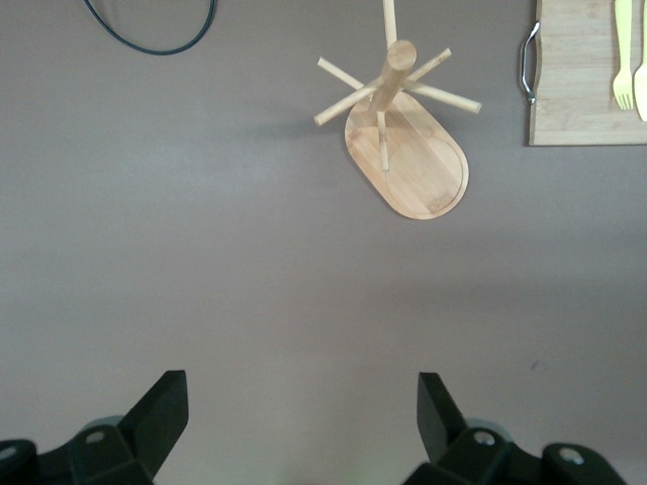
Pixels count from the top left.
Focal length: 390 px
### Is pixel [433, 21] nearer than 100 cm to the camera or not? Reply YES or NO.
YES

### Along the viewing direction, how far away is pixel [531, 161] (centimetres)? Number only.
60.7

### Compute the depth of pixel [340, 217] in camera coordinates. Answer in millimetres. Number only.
630

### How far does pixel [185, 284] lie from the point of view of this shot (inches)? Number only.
25.7

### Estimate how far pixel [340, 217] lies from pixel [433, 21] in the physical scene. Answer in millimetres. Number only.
327

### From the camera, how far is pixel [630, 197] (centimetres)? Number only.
60.9

